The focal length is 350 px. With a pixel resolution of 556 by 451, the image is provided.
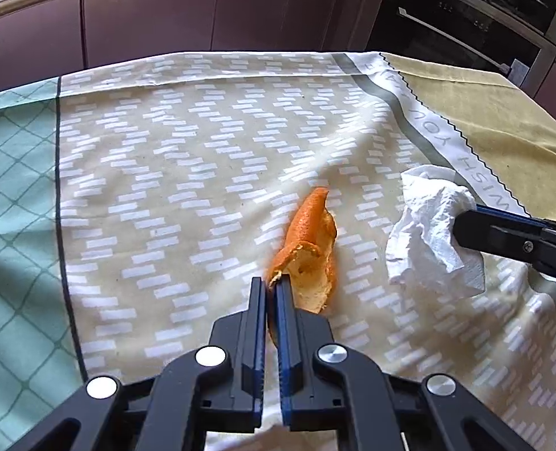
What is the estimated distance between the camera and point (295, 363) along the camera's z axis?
0.080m

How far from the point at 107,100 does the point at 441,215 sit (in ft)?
0.782

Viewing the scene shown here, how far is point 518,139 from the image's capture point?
13.35 inches

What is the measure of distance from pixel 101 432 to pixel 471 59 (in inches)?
66.60

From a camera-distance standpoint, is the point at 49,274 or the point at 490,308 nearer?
the point at 49,274

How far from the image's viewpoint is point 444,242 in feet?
0.487

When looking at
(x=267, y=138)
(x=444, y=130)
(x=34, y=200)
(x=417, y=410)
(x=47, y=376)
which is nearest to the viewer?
(x=417, y=410)

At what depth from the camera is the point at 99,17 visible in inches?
18.04

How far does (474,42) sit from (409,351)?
1594 mm

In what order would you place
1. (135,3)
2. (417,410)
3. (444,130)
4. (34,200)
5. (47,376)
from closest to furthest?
(417,410), (47,376), (34,200), (444,130), (135,3)

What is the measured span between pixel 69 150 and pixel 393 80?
31.4 cm

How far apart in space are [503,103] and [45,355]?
580 mm

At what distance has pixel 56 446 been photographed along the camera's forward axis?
0.051 meters

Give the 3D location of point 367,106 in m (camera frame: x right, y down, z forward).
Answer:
(0.080, -0.105, 0.295)

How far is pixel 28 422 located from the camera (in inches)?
3.91

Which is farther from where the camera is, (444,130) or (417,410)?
(444,130)

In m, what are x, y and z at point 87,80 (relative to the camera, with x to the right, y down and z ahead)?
(-0.153, -0.114, 0.236)

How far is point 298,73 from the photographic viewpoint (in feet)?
1.034

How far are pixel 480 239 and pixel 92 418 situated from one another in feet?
0.547

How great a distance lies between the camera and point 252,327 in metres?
0.095

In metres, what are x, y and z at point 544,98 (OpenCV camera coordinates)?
(1.166, -0.519, 1.130)

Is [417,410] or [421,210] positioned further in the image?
[421,210]

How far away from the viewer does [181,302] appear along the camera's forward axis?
0.155 meters
